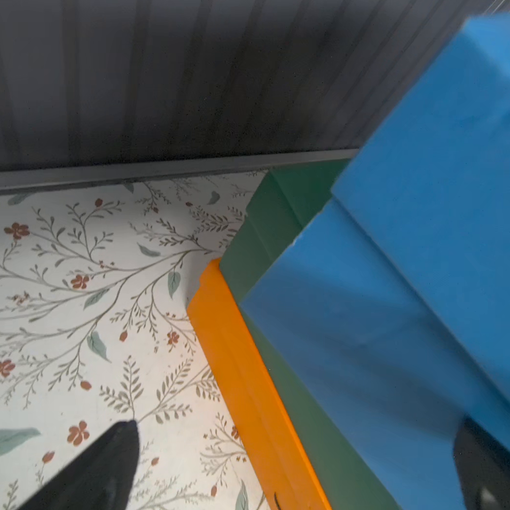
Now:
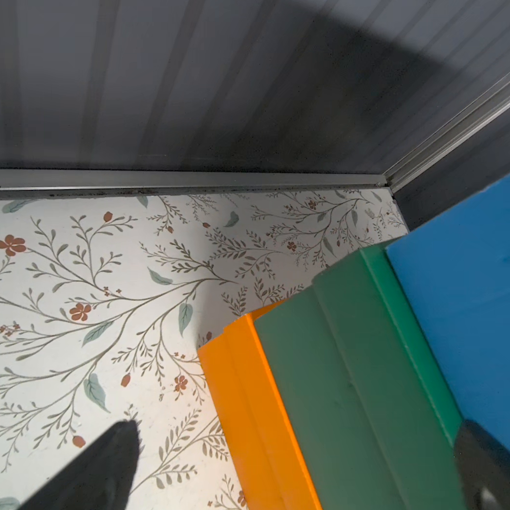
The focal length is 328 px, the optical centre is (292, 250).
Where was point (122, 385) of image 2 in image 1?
[121, 340]
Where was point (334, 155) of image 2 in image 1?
[310, 132]
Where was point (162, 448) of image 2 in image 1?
[159, 391]
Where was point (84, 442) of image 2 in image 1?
[91, 385]
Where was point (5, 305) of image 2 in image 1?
[16, 279]
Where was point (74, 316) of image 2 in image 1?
[75, 285]
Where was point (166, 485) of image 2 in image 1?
[165, 421]
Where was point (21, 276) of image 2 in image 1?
[27, 255]
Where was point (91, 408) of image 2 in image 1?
[95, 358]
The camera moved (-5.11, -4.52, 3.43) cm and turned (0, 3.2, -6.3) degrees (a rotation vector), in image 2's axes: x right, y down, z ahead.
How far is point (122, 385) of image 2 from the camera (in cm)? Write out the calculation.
Same point in image 1: (121, 340)
Lens distortion: small, but non-square pixels can throw off triangulation
Estimated depth ~ 28.2 cm
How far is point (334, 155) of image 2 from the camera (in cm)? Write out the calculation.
Same point in image 1: (310, 132)
Lens distortion: small, but non-square pixels can throw off triangulation
Estimated depth ~ 56.1 cm
